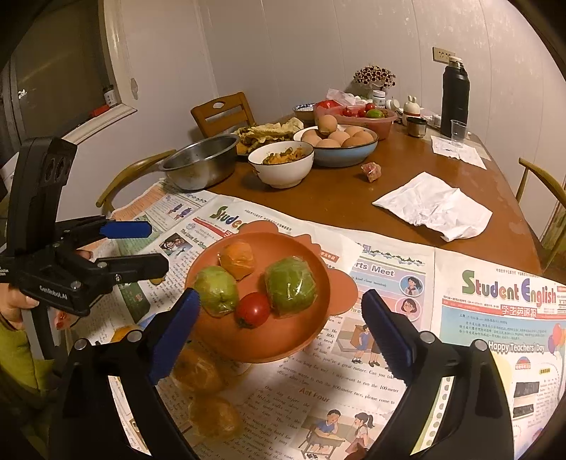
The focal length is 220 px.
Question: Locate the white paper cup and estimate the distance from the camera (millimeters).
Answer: I can't see the white paper cup here.

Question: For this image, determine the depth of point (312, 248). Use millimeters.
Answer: Roughly 220mm from the viewpoint.

